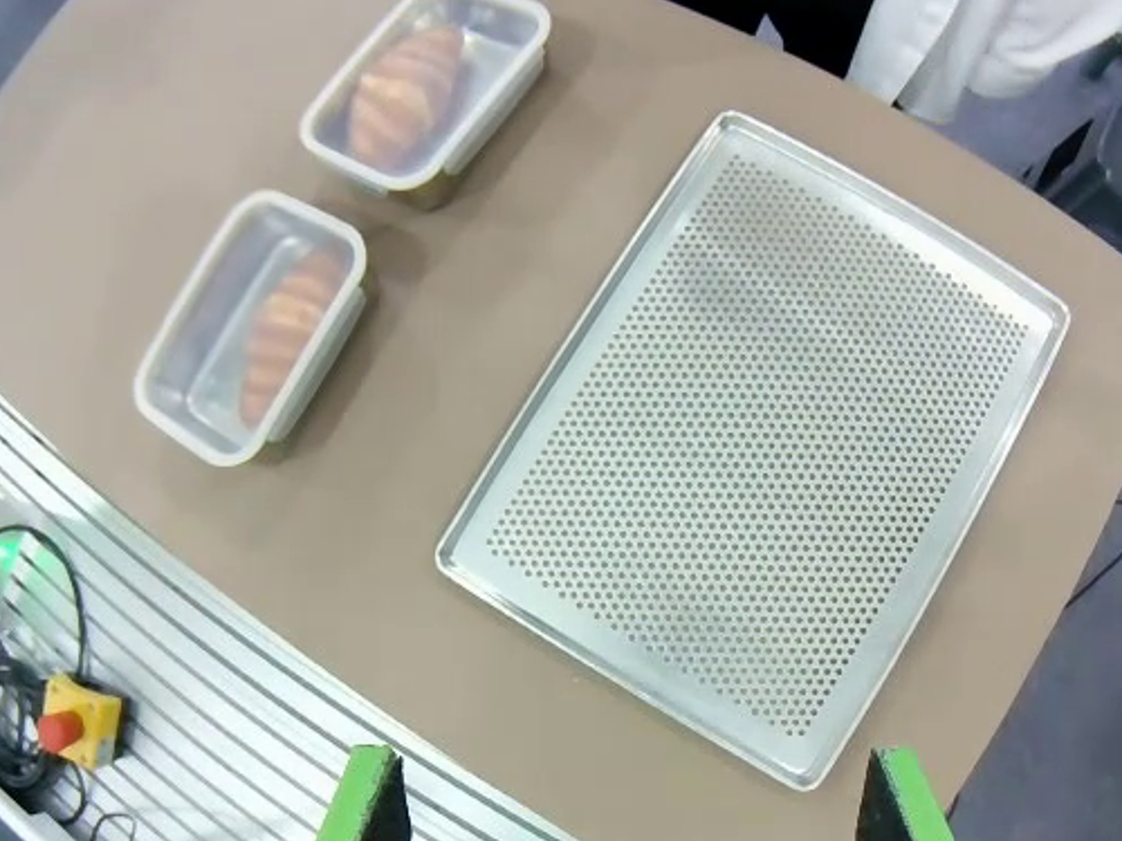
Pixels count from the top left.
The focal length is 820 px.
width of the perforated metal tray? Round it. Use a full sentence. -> Side to side, the width of the perforated metal tray is about 0.31 meters.
